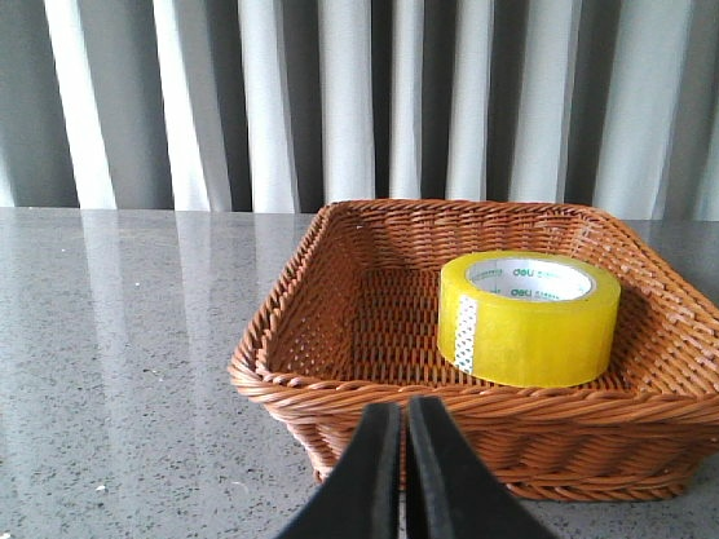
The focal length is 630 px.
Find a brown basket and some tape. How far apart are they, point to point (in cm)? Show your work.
Brown basket: pixel (340, 339), depth ≈ 40.7 cm
Tape: pixel (526, 317), depth ≈ 34.6 cm
Gap in the image plane ≈ 11.0 cm
Depth gap = 40.7 − 34.6 = 6.1 cm
Total distance = √(gap in the image plane² + depth gap²) = √(11.0² + 6.1²) = 12.6 cm
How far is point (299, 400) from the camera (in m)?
0.24
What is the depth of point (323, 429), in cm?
26.3
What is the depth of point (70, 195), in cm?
82.3
